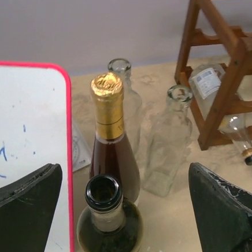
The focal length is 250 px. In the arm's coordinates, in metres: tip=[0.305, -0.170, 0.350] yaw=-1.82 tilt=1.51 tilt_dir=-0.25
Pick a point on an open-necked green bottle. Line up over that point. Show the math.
Open-necked green bottle: at (108, 234)
Going straight down, the gripper lands at: (126, 228)
Offset right in the picture ~ -0.017 m
Offset up in the picture ~ -0.004 m
Picture right, in the arm's axes = (cos(yaw), sin(yaw)) = (cos(-1.82), sin(-1.82)) = (-0.247, -0.969)
Picture up, in the arm's axes = (-sin(yaw), cos(yaw)) = (0.969, -0.247)
Move = offset right * picture right + offset up * picture up = -0.017 * (-0.247, -0.969) + (-0.004) * (0.969, -0.247) = (0.000, 0.017) m
Target = tip + move = (0.305, -0.170) + (0.000, 0.017) = (0.305, -0.153) m
Distance to move = sqrt(0.000**2 + 0.017**2) = 0.017 m
Lined up to begin with (within 0.02 m)? 0.017 < 0.02, so yes
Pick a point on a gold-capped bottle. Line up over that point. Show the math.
Gold-capped bottle: at (110, 121)
Going straight down, the gripper lands at: (126, 228)
Offset right in the picture ~ -0.016 m
Offset up in the picture ~ 0.072 m
Picture right, in the arm's axes = (cos(yaw), sin(yaw)) = (cos(-1.82), sin(-1.82)) = (-0.247, -0.969)
Picture up, in the arm's axes = (-sin(yaw), cos(yaw)) = (0.969, -0.247)
Move = offset right * picture right + offset up * picture up = -0.016 * (-0.247, -0.969) + 0.072 * (0.969, -0.247) = (0.074, -0.002) m
Target = tip + move = (0.305, -0.170) + (0.074, -0.002) = (0.379, -0.172) m
Distance to move = sqrt(0.074**2 + (-0.002)**2) = 0.074 m
Lined up to begin with (within 0.02 m)? 0.074 >= 0.02, so no
